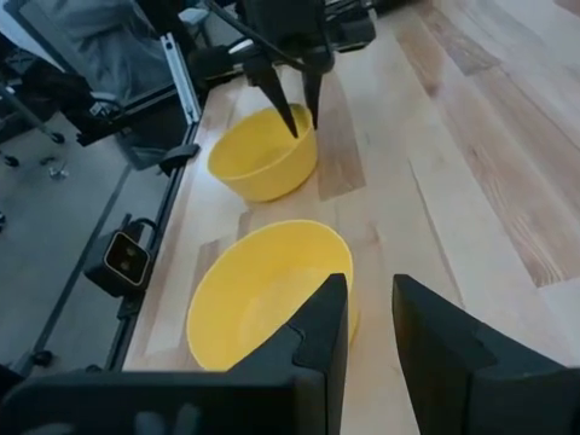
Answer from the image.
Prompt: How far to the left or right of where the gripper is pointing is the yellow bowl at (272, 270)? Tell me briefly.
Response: Something like 5.7 cm to the left.

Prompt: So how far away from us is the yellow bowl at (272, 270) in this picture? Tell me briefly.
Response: It's roughly 31.1 cm from the lens.

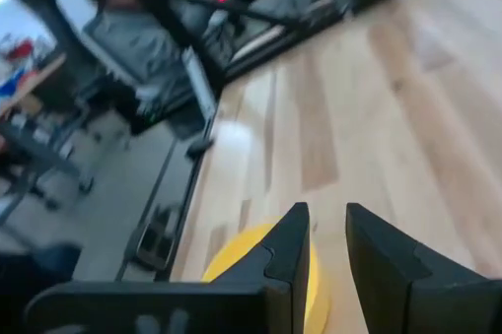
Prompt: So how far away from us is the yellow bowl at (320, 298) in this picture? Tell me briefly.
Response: It's roughly 23.6 cm from the lens.

